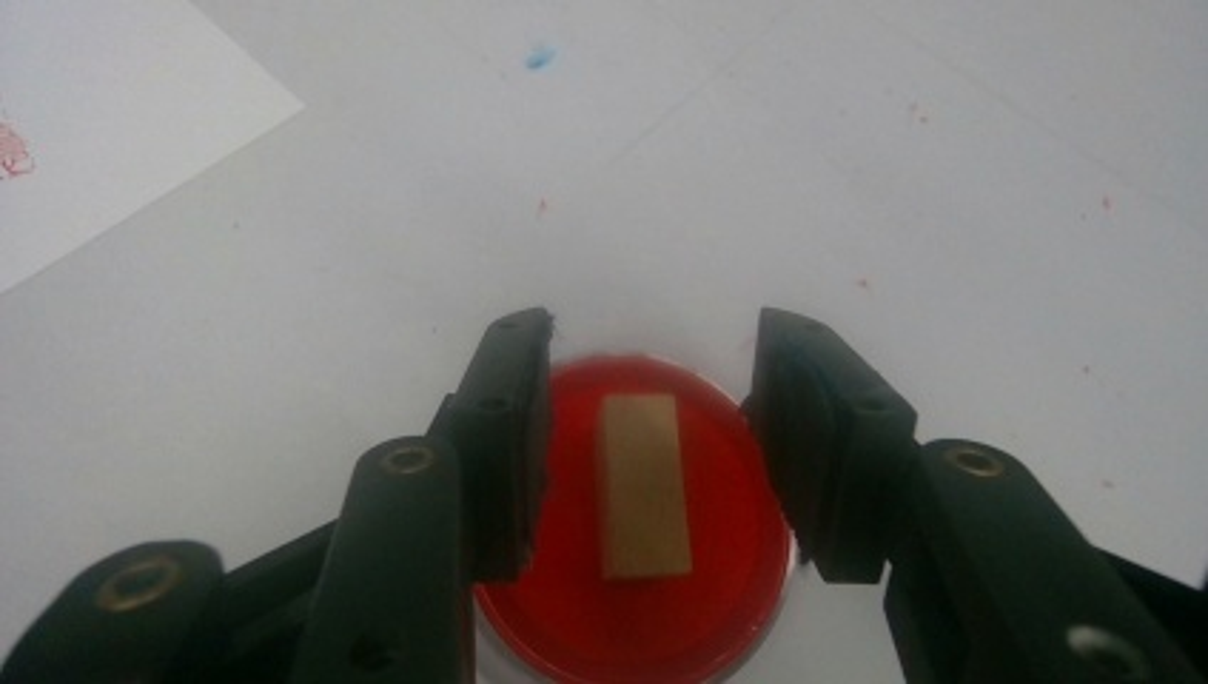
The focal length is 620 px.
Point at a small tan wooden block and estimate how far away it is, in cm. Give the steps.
Position in the image: (639, 468)
Edges: (638, 398), (647, 577)
Span in the image = √((647 - 638)² + (577 - 398)²) = 179 px
Real span ≈ 3.5 cm
Depth = focal length · real span / span in the image = 620 · 3.5 / 179 = 12.1 cm
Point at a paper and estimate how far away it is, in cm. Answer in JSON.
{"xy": [135, 95], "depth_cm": 18.4}
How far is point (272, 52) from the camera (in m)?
0.197
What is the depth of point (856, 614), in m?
0.154
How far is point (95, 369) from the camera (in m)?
0.152
